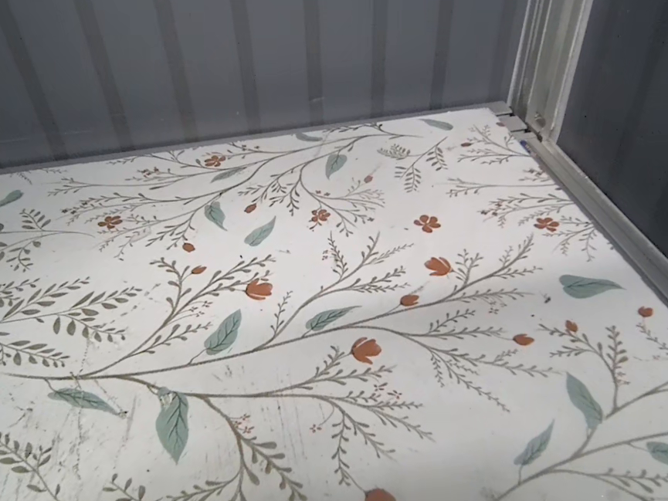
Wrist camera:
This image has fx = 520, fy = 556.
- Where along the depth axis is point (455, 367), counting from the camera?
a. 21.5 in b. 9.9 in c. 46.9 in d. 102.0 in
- b
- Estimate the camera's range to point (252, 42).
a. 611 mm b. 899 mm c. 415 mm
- c
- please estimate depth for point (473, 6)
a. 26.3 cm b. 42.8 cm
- b
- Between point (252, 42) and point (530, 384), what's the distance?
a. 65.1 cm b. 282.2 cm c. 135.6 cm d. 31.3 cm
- d
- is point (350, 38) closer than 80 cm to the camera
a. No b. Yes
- b
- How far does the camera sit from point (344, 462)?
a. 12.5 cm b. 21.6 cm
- b
